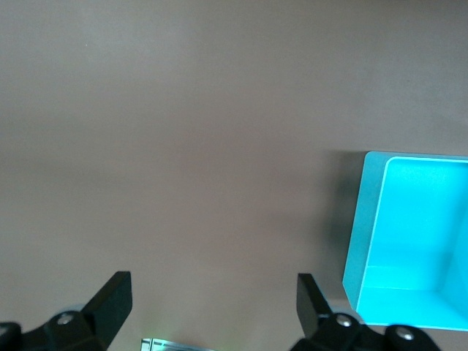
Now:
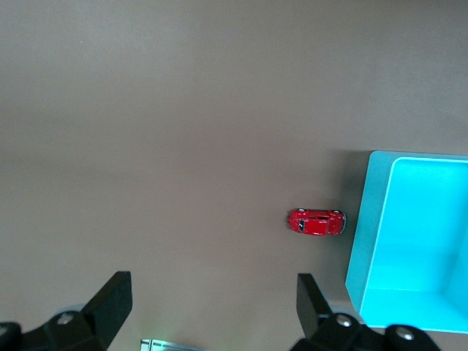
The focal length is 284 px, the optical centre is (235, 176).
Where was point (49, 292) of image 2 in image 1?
[50, 291]
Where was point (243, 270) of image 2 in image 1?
[242, 269]
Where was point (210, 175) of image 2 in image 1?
[210, 175]
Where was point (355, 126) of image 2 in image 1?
[350, 127]
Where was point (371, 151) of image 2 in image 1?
[367, 152]
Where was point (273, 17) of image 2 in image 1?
[272, 22]
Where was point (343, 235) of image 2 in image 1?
[340, 234]
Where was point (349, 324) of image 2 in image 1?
on the gripper
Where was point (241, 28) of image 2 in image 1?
[240, 32]
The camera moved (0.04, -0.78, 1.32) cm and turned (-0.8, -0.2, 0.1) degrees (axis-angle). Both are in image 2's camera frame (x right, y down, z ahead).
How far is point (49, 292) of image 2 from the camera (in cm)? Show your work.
In image 1: (50, 291)
Lens distortion: small
With the camera's turn undone = (50, 291) rotated by (0.8, 0.2, -0.1) degrees = (53, 286)
Parallax in y = 286 - 292 = -6 px, too small to triangulate
Estimated depth ≈ 63.7 cm
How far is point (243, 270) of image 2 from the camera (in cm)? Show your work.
In image 1: (242, 269)
Lens distortion: small
With the camera's turn undone = (242, 269) rotated by (0.8, 0.2, -0.1) degrees = (243, 265)
Parallax in y = 265 - 270 = -5 px, too small to triangulate
Estimated depth ≈ 60.6 cm
